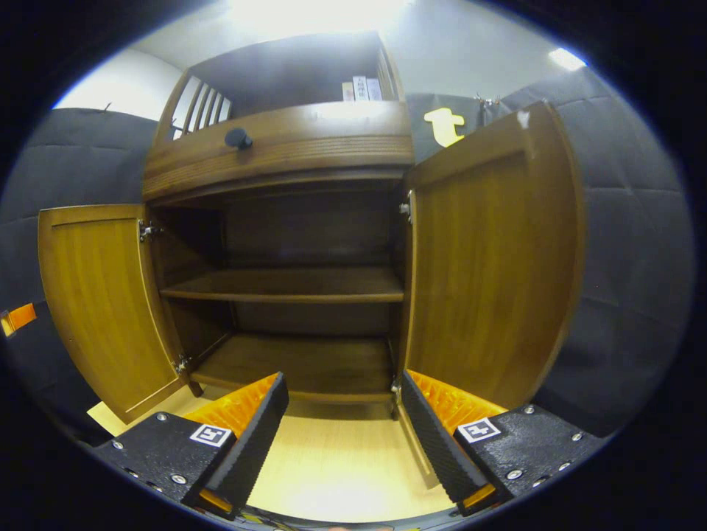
What's the distance to point (432, 276) from the camera position? Answer in a sentence.
Seen from the camera, point (432, 276) lies at a depth of 286 mm.
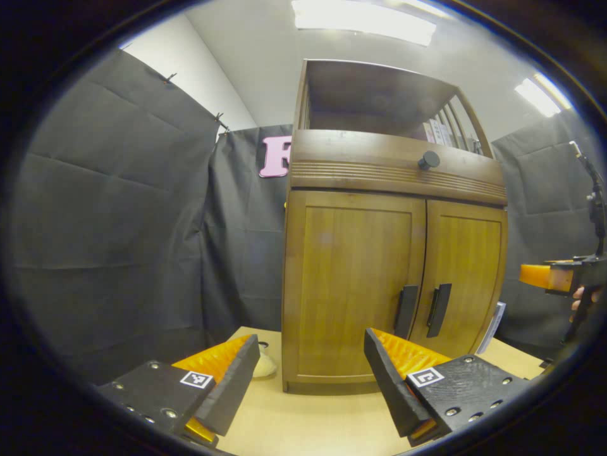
What's the distance to the shoe cabinet at (393, 190) from the camera position? Answer in a sentence.
Seen from the camera, the shoe cabinet at (393, 190) lies at a depth of 323 mm.
